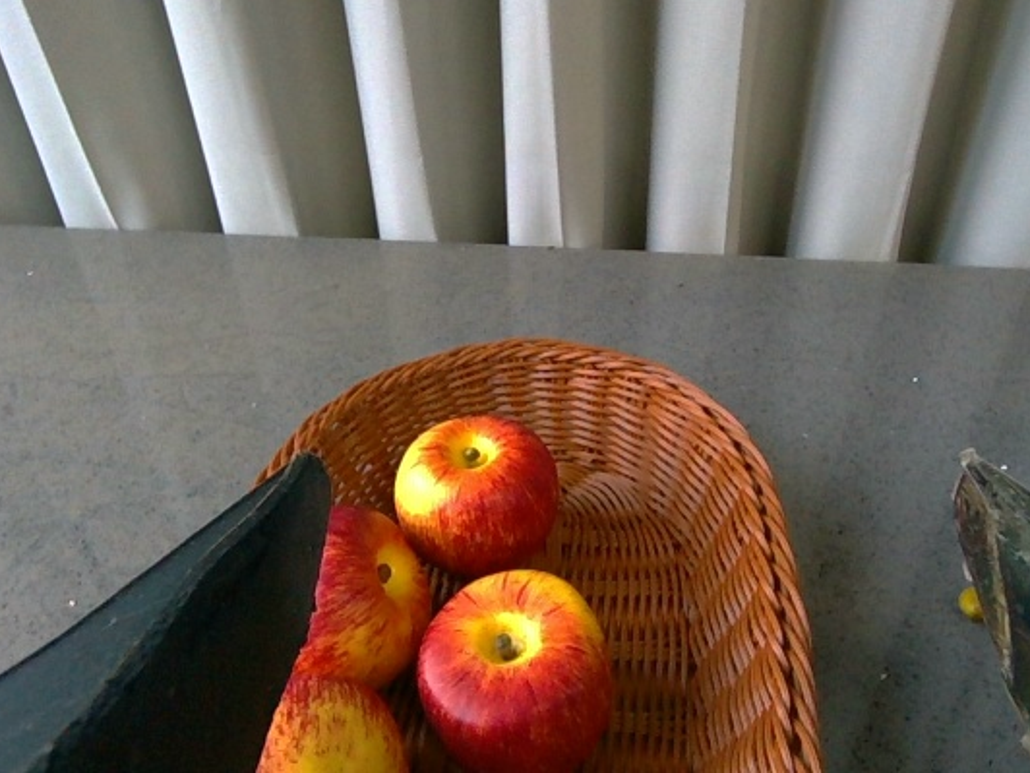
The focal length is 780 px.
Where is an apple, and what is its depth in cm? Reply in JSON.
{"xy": [515, 675], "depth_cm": 25.6}
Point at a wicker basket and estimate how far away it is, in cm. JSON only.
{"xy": [670, 539], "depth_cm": 38.7}
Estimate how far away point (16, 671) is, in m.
0.063
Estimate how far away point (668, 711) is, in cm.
30.8
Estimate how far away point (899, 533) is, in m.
0.410
